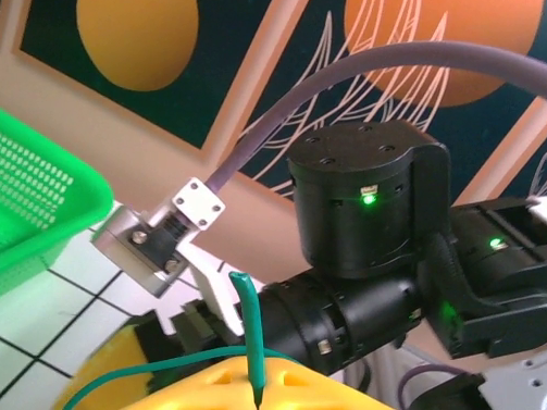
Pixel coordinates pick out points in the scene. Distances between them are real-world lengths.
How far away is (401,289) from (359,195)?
0.069 metres

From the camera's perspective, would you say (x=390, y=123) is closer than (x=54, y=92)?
Yes

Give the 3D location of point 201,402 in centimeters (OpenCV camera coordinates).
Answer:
(-1.2, 3.3, 7.1)

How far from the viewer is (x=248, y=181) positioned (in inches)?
25.18

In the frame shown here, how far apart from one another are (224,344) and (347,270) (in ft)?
0.220

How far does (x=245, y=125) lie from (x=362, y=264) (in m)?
0.443

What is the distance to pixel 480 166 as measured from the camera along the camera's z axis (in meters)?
0.590

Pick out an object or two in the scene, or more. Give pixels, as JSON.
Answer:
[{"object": "green cable", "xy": [252, 324]}]

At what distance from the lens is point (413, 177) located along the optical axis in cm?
19.5

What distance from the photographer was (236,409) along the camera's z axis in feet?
0.225

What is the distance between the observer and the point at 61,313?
0.392 metres

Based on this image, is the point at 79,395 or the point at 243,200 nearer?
the point at 79,395

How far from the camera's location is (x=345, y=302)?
214mm

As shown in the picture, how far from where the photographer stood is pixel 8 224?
1.467 ft

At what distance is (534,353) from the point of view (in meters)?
0.334

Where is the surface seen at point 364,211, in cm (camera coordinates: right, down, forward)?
(3.9, 0.3, 18.8)

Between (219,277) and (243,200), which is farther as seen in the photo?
(243,200)

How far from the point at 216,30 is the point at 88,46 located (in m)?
0.191
